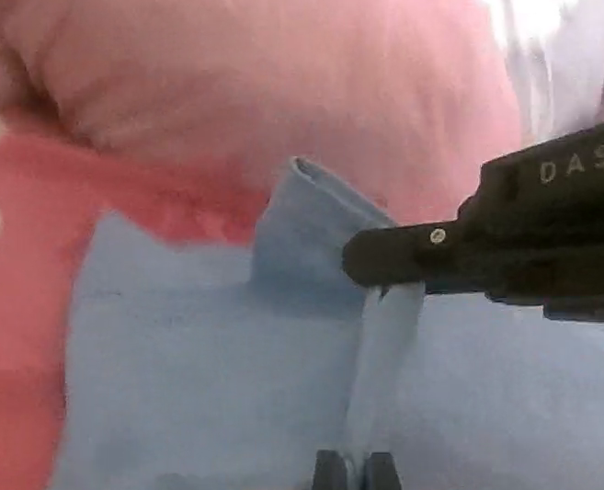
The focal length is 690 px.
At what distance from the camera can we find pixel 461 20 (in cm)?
38.3

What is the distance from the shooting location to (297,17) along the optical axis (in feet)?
1.12

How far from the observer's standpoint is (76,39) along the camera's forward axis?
0.33 m

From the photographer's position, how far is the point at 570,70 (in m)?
0.43

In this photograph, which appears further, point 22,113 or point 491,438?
point 22,113

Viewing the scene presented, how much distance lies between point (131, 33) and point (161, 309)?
0.14m

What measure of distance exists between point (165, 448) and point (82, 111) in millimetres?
222

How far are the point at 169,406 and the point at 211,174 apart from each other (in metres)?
0.18

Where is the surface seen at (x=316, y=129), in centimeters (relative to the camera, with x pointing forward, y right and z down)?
(35.7, 0.7, -6.1)

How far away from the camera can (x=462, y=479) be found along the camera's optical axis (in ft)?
0.80

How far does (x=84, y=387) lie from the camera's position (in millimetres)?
212

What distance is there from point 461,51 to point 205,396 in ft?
0.86

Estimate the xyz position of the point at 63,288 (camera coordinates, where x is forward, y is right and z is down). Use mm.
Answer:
(269, -98, 16)

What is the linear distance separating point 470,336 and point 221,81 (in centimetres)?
18.1

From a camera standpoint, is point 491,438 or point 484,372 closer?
point 491,438

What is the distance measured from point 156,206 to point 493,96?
8.21 inches

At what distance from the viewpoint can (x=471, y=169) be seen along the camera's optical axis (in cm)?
41.4

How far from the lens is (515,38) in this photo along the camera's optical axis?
0.40m

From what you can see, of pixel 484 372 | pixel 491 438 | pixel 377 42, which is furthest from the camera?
pixel 377 42

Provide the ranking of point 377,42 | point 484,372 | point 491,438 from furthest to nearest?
point 377,42
point 484,372
point 491,438

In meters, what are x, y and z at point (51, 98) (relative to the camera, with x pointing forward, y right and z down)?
(0.371, -0.144, -0.085)

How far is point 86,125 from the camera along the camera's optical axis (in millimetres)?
358
